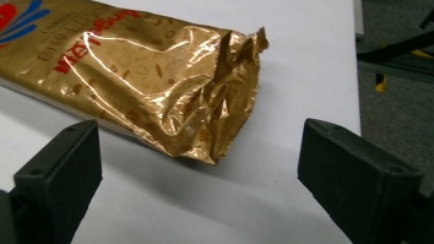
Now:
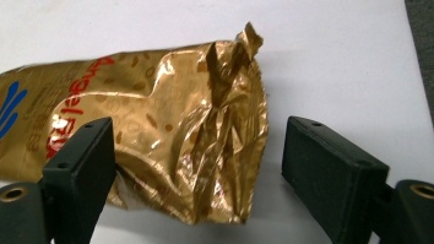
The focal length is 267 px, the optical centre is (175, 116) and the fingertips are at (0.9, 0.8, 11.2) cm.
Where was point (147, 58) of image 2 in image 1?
[171, 23]
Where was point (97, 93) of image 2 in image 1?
[118, 35]
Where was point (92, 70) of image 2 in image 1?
[118, 16]
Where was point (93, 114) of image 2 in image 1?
[109, 49]
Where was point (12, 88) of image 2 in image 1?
[35, 4]
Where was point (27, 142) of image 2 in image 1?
[40, 52]
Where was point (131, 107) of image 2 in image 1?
[145, 54]
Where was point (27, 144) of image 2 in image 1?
[39, 53]
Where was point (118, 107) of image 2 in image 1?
[133, 51]
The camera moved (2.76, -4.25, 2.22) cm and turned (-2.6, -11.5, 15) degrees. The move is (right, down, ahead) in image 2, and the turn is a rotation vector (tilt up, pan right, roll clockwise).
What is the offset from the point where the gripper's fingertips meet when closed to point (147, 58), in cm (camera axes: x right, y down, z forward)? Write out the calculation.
Same point in image 1: (171, 23)
Lens distortion: small
With the camera's turn undone = (171, 23) rotated by (2.6, 11.5, -15) degrees = (199, 6)
Disparity in x = 199 − 147 = 52 px
Pixels from centre = 199 − 175 = 24 px
Depth = (focal length × move right − pixels from centre × move ahead) / disparity = (267 × 2.76 − 24 × 2.22) / 52 = (736.92 − 53.28) / 52 = 683.64 / 52 = 13.1 cm
Right of the camera = (x − centre x) × depth / focal length = (147 − 175) × 13.1 / 267 = -1.4 cm
Down from the camera = (y − centre y) × depth / focal length = (58 − 116) × 13.1 / 267 = -2.8 cm
From the fingertips = (right, down, depth) − fingertips = (-1.4, -2.8, 13.1) − (0.9, 0.8, 11.2) = (-2.3, -3.6, 1.9) cm
Between the fingers? no
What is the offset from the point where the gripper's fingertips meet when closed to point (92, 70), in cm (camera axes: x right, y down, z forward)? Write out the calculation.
Same point in image 1: (118, 16)
Lens distortion: small
With the camera's turn undone = (118, 16) rotated by (2.6, 11.5, -15) degrees = (146, 17)
Disparity in x = 146 − 92 = 54 px
Pixels from centre = 146 − 175 = -29 px
Depth = (focal length × move right − pixels from centre × move ahead) / disparity = (267 × 2.76 − (-29) × 2.22) / 54 = (736.92 − (-64.38)) / 54 = 801.3 / 54 = 14.8 cm
Right of the camera = (x − centre x) × depth / focal length = (92 − 175) × 14.8 / 267 = -4.6 cm
Down from the camera = (y − centre y) × depth / focal length = (70 − 116) × 14.8 / 267 = -2.5 cm
From the fingertips = (right, down, depth) − fingertips = (-4.6, -2.5, 14.8) − (0.9, 0.8, 11.2) = (-5.5, -3.3, 3.6) cm
Between the fingers? no
